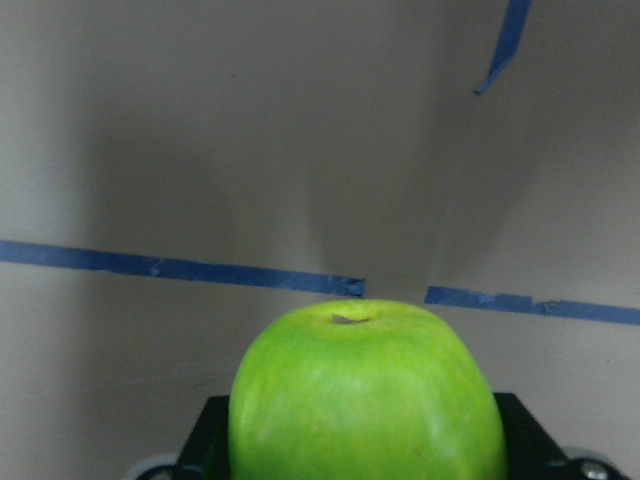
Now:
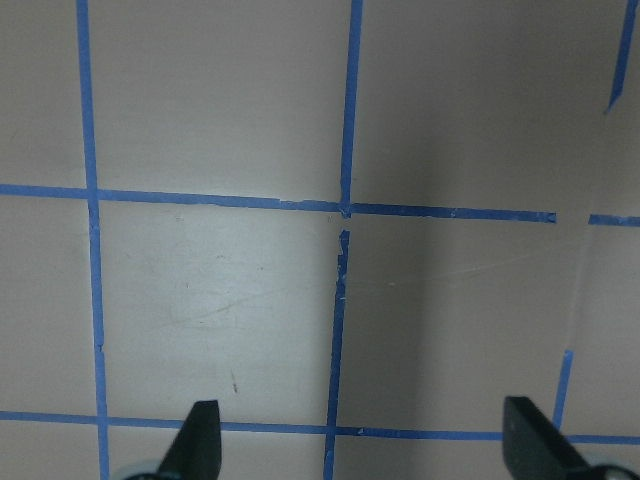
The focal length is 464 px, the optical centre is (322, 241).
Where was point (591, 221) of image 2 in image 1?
[430, 298]
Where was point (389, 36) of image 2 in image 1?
out of view
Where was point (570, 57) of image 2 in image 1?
out of view
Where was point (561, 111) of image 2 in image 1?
[386, 79]
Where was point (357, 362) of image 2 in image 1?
out of view
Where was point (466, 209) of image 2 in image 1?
[186, 261]
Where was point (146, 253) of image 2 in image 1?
out of view
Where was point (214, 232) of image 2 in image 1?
out of view
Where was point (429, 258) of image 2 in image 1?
[114, 348]
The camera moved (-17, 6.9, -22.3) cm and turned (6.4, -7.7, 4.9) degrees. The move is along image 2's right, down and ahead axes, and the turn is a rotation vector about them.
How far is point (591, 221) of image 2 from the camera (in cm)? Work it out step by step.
Match in image 1: (430, 298)
Lens distortion: small
Without the rotation = (430, 298) rotated by (-6.4, 7.7, -4.9) degrees = (508, 342)
Shift in y = 342 - 221 = 121 px
Pixels from centre = 342 - 241 = 101 px
Depth = (focal length * move down - pixels from centre * move ahead) / shift = (464 * 6.9 - 101 * (-22.3)) / 121 = (3201.6 - (-2252.3)) / 121 = 5453.9 / 121 = 45.1 cm
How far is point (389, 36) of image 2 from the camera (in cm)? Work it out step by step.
Match in image 1: out of view, so can't triangulate
Depth by eye ≈ 41.2 cm
